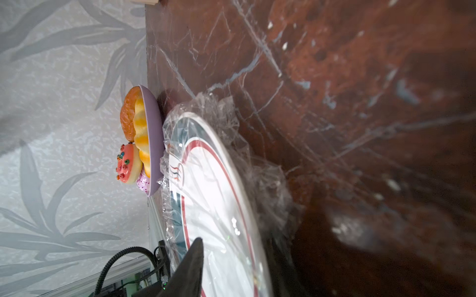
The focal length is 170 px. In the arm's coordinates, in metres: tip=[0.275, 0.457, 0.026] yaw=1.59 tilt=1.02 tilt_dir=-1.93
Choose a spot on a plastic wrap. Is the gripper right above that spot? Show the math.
Plastic wrap: pixel (212, 169)
Where the gripper would land: (256, 233)
Error right in the image ≈ -0.034 m
Error up in the image ≈ 0.033 m
Image right, in the arm's axes = (cos(yaw), sin(yaw)) = (cos(1.59), sin(1.59)) = (-0.019, 1.000)
Image up, in the arm's axes = (-sin(yaw), cos(yaw)) = (-1.000, -0.019)
Move = error right × image right + error up × image up = -0.034 × (-0.019, 1.000) + 0.033 × (-1.000, -0.019) = (-0.032, -0.035) m
New position = tip + move = (0.275, 0.457) + (-0.032, -0.035) = (0.243, 0.422) m
Distance to move = √((-0.032)² + (-0.035)²) = 0.047 m
Lined up (within 0.02 m)? 0.047 ≥ 0.02, so no
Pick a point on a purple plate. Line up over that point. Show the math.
Purple plate: pixel (152, 111)
Where the gripper would land: (256, 233)
Error right in the image ≈ -0.217 m
Error up in the image ≈ 0.079 m
Image right, in the arm's axes = (cos(yaw), sin(yaw)) = (cos(1.59), sin(1.59)) = (-0.019, 1.000)
Image up, in the arm's axes = (-sin(yaw), cos(yaw)) = (-1.000, -0.019)
Move = error right × image right + error up × image up = -0.217 × (-0.019, 1.000) + 0.079 × (-1.000, -0.019) = (-0.075, -0.219) m
New position = tip + move = (0.275, 0.457) + (-0.075, -0.219) = (0.200, 0.238) m
Distance to move = √((-0.075)² + (-0.219)²) = 0.231 m
Already lined up (within 0.02 m)? 0.231 ≥ 0.02, so no
